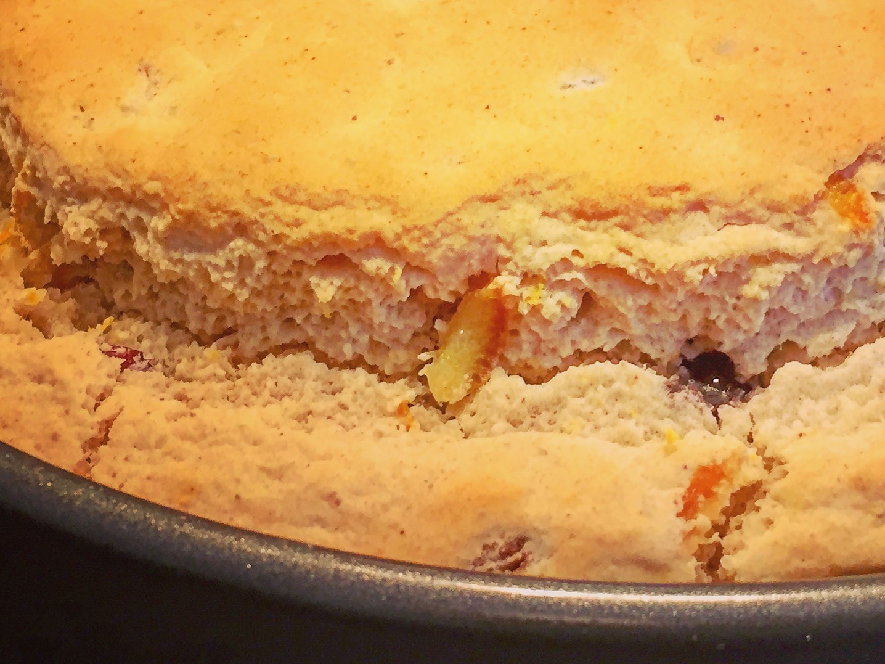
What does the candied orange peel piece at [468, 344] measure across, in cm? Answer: 0.6 cm
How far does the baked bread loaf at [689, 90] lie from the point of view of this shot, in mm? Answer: 254 mm
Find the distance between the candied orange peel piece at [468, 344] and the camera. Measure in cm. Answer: 25.0 cm
